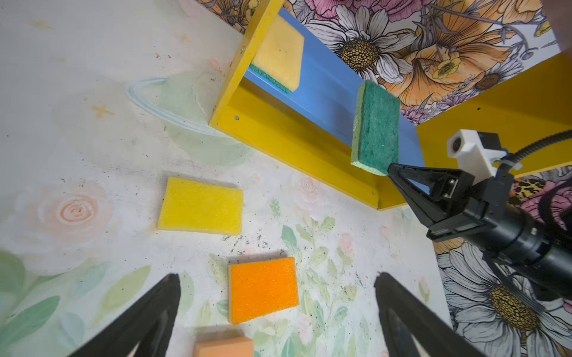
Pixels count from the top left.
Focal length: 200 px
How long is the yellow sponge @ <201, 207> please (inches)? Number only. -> 4.5
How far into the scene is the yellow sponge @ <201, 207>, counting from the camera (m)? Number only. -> 0.295
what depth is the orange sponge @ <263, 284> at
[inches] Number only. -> 12.1
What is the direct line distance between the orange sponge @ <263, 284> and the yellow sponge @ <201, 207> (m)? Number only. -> 0.144
